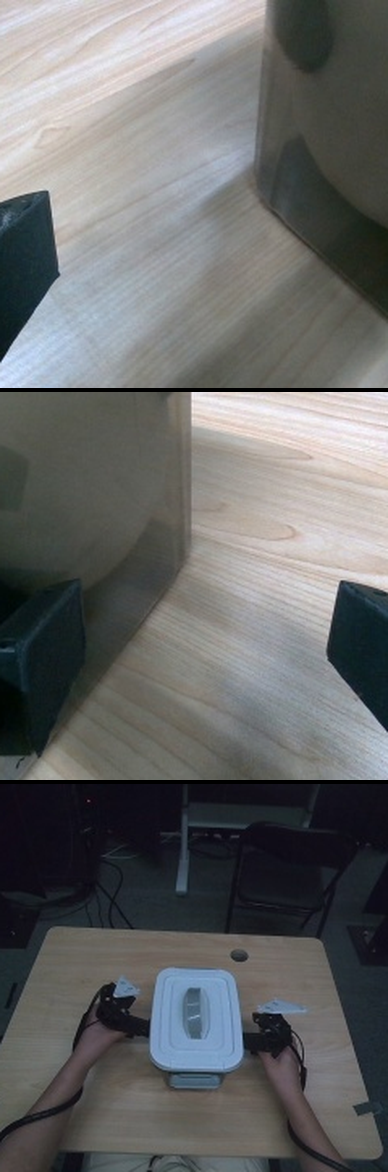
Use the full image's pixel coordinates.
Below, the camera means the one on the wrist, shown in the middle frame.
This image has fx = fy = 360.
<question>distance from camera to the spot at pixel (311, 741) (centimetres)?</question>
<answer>13 cm</answer>
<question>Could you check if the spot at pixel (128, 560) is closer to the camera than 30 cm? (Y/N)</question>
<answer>Y</answer>
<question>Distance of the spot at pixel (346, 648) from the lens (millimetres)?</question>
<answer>98 mm</answer>
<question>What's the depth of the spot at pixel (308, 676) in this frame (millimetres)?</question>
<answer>139 mm</answer>
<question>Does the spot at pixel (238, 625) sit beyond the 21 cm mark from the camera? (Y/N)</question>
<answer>N</answer>
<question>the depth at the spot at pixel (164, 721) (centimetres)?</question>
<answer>13 cm</answer>
